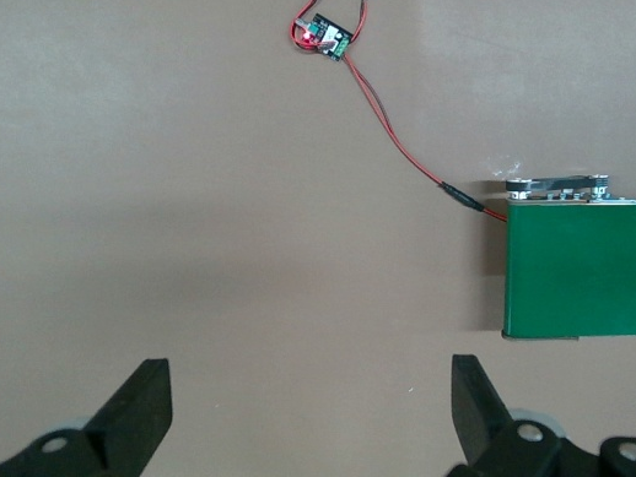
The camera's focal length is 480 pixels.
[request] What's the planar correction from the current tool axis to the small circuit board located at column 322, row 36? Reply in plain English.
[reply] You'd move 15 mm left and 201 mm up.
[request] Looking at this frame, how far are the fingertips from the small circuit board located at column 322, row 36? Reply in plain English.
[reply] Looks like 443 mm.
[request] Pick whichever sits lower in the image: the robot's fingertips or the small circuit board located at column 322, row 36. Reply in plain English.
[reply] In the image, the robot's fingertips appear lower than the small circuit board located at column 322, row 36.
